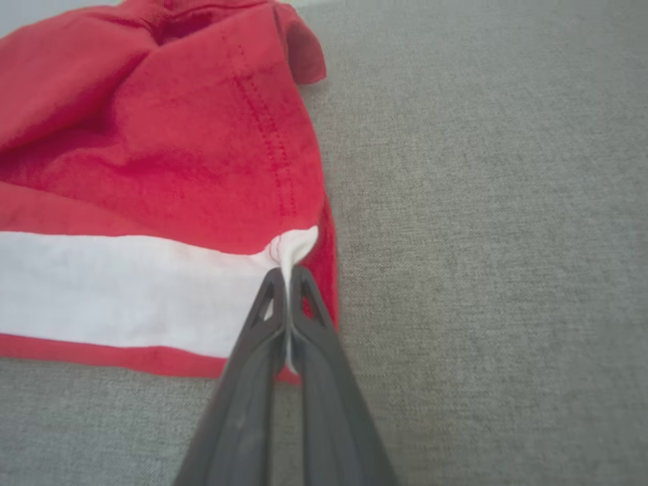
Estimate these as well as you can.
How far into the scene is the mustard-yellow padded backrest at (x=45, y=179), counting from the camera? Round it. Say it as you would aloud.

Not in this picture.

What's the depth to the spot at (x=179, y=65)? A rough figure will do. Say it as you would aloud.

One hundred ten millimetres.

Say which is more distant from the camera: the garment at (x=90, y=176) or the spot at (x=449, y=39).

The spot at (x=449, y=39).

